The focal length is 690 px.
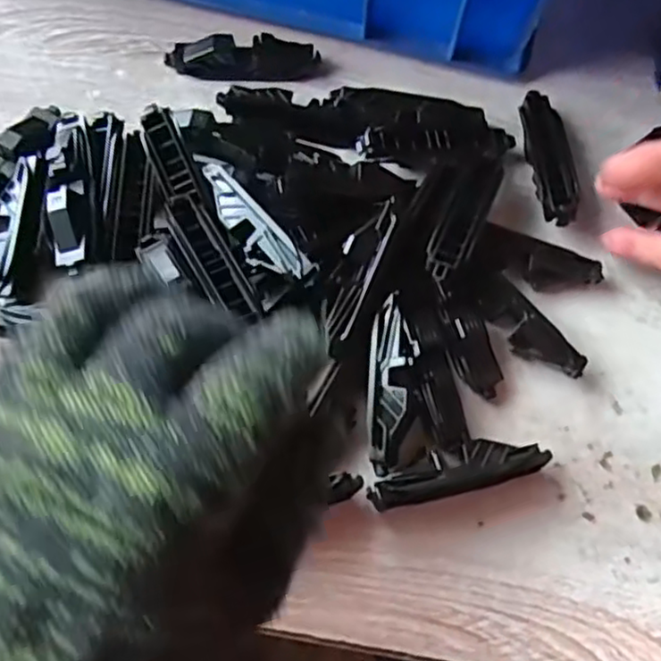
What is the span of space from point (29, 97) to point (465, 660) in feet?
1.153

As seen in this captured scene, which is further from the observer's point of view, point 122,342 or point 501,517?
point 501,517

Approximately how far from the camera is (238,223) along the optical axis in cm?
31.4

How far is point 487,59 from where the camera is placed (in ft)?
1.224

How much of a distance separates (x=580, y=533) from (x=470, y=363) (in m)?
0.090

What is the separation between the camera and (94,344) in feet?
0.651

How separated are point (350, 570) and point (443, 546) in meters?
0.043

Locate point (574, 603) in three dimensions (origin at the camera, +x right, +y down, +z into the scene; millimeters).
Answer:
(106, 118, 296)

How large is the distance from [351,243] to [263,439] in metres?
0.144

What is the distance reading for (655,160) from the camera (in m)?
0.294

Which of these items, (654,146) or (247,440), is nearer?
(247,440)

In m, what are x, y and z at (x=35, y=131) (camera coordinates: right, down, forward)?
(-0.150, -0.101, 0.348)

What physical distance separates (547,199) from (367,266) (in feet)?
0.328

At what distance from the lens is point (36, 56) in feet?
1.236

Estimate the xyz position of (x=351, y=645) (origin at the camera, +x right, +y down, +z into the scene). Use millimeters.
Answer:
(9, 131, 286)

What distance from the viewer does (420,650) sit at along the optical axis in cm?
28.7

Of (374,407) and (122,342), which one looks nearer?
(122,342)

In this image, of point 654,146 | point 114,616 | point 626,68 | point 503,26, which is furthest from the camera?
point 626,68

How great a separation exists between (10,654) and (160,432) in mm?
73

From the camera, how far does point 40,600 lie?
0.179 m

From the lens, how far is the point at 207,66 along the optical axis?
368 millimetres

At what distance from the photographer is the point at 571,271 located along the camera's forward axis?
0.335m

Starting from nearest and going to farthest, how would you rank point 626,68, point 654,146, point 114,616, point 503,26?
point 114,616
point 654,146
point 503,26
point 626,68
